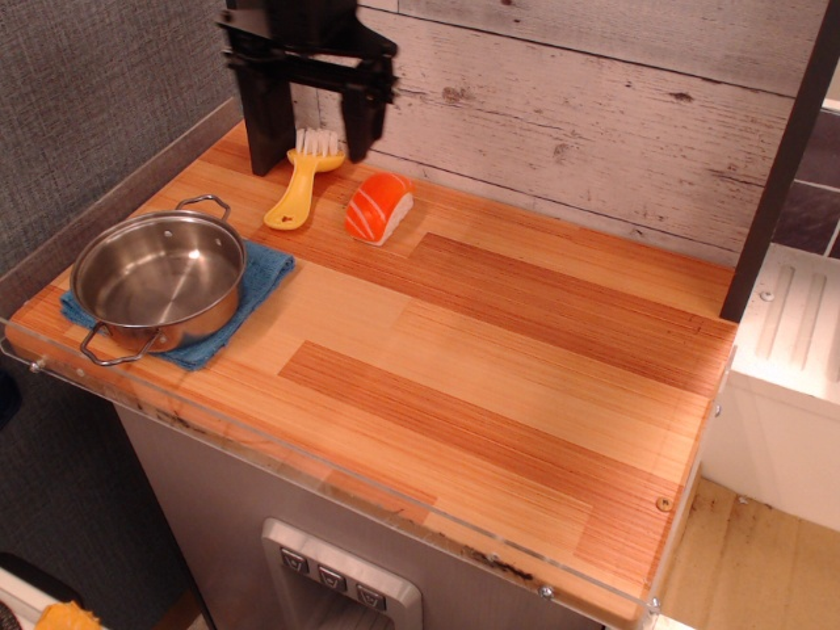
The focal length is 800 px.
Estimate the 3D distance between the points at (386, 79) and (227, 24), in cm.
9.0
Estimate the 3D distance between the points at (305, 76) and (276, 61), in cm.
1.8
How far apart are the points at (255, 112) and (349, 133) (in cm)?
6.0
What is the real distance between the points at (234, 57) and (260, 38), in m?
0.02
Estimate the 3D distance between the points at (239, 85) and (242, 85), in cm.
0.2
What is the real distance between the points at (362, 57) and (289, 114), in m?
0.09
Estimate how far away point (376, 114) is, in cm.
44.0
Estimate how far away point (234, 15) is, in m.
0.42
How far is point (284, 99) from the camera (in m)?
0.46
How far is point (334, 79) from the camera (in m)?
0.41
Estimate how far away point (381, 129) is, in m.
0.45
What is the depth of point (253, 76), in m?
0.42
